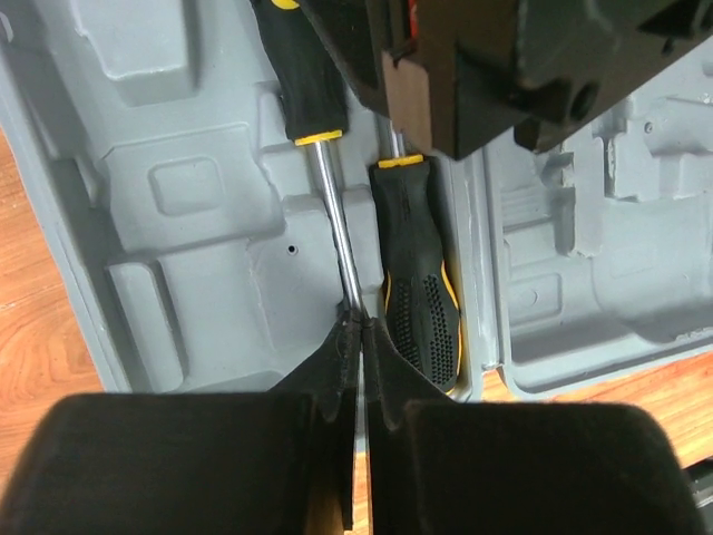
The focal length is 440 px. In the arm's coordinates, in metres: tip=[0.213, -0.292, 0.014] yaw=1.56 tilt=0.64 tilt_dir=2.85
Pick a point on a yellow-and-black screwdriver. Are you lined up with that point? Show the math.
Yellow-and-black screwdriver: at (421, 303)
Spot straight below the gripper: (359, 321)
Offset right in the image ≈ 0.016 m
Offset up in the image ≈ 0.012 m
Image right, in the arm's axes = (cos(yaw), sin(yaw)) = (cos(1.56), sin(1.56)) = (0.011, 1.000)
Image up, in the arm's axes = (-sin(yaw), cos(yaw)) = (-1.000, 0.011)
Move = offset right · image right + offset up · image up = 0.016 · (0.011, 1.000) + 0.012 · (-1.000, 0.011) = (-0.012, 0.016) m
Target = tip + move = (0.213, -0.292) + (-0.012, 0.016) = (0.201, -0.276) m
Distance to move = √((-0.012)² + 0.016²) = 0.02000 m
Lined up (within 0.02 m)? 0.02000 ≥ 0.02, so no
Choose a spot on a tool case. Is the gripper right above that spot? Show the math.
Tool case: at (176, 201)
Spot straight below the gripper: (359, 321)
Offset right in the image ≈ -0.057 m
Offset up in the image ≈ 0.041 m
Image right, in the arm's axes = (cos(yaw), sin(yaw)) = (cos(1.56), sin(1.56)) = (0.011, 1.000)
Image up, in the arm's axes = (-sin(yaw), cos(yaw)) = (-1.000, 0.011)
Move = offset right · image right + offset up · image up = -0.057 · (0.011, 1.000) + 0.041 · (-1.000, 0.011) = (-0.042, -0.057) m
Target = tip + move = (0.213, -0.292) + (-0.042, -0.057) = (0.171, -0.349) m
Distance to move = √((-0.042)² + (-0.057)²) = 0.071 m
Lined up (within 0.02 m)? 0.071 ≥ 0.02, so no
